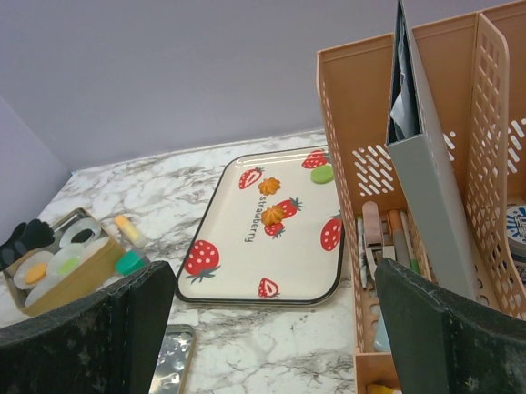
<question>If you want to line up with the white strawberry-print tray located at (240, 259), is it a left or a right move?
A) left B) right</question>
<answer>A) left</answer>
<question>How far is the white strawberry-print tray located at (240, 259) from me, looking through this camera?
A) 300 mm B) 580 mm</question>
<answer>B) 580 mm</answer>
